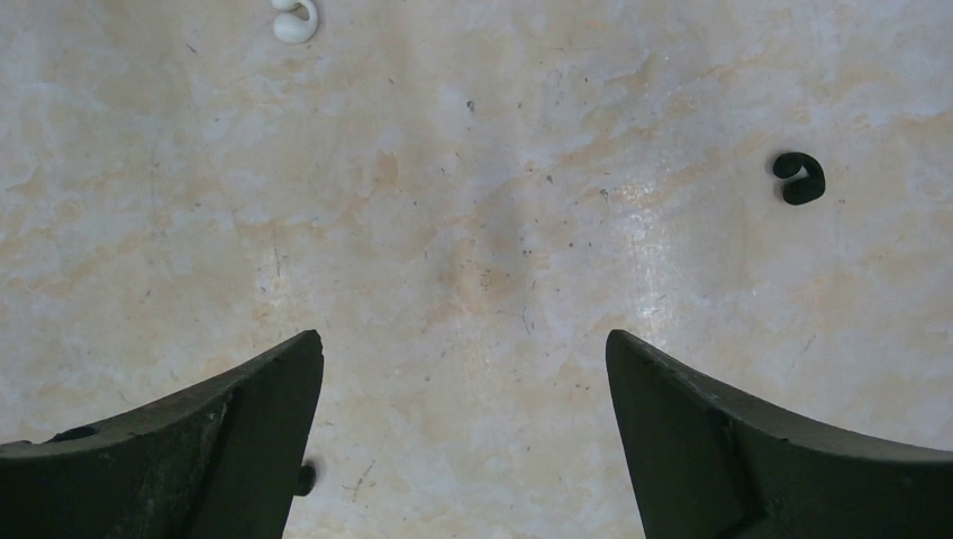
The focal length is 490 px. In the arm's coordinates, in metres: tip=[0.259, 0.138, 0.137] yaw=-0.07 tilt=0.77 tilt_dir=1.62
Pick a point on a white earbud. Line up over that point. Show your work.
White earbud: pixel (296, 30)
Spot straight below the gripper: (493, 286)
Gap right in the image: about -0.100 m
Gap up in the image: about 0.132 m
Image right, in the arm's axes = (cos(yaw), sin(yaw)) = (cos(-0.07), sin(-0.07)) = (0.998, -0.070)
Image up, in the arm's axes = (-sin(yaw), cos(yaw)) = (0.070, 0.998)
Move = gap right * image right + gap up * image up = -0.100 * (0.998, -0.070) + 0.132 * (0.070, 0.998) = (-0.091, 0.139) m
New position = tip + move = (0.259, 0.138) + (-0.091, 0.139) = (0.168, 0.277) m
Distance to move = sqrt((-0.091)^2 + 0.139^2) = 0.166 m
Already lined up (within 0.02 m)? 0.166 >= 0.02, so no
